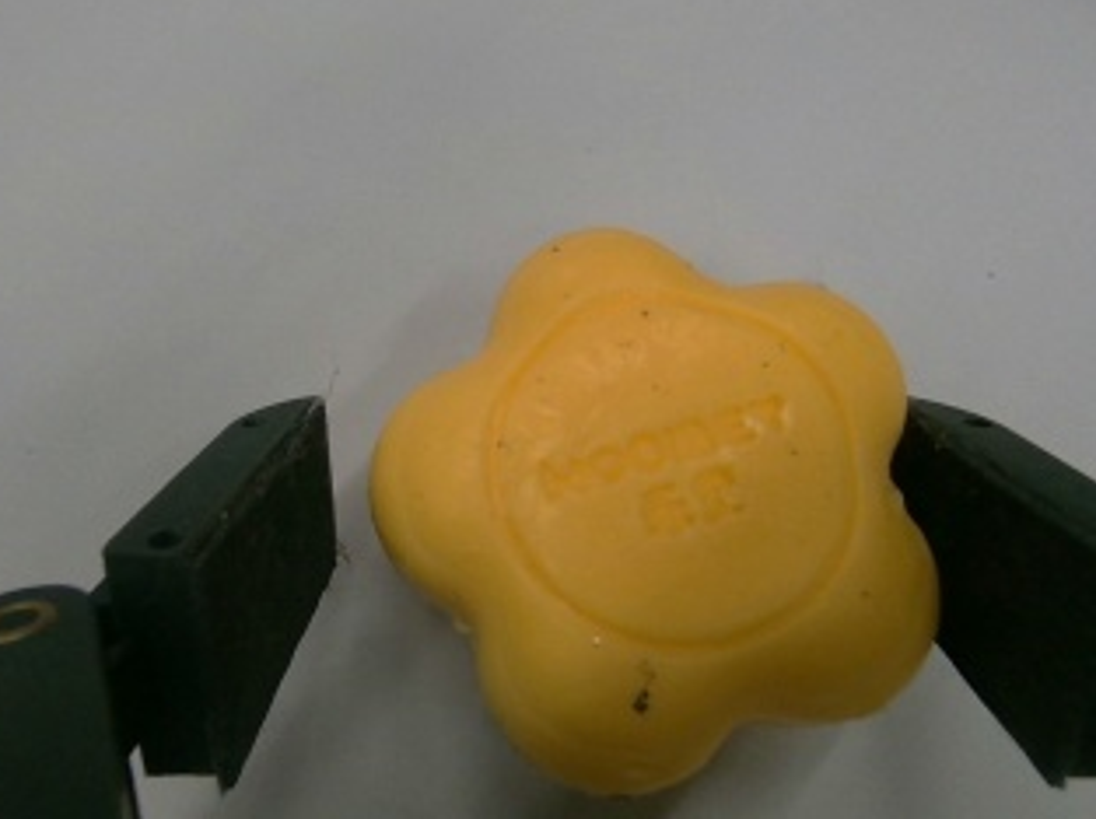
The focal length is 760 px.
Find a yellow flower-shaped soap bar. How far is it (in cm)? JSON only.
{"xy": [639, 505], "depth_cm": 7.9}
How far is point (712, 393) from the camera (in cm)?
8.4
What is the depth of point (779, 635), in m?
0.076
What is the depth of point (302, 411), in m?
0.088
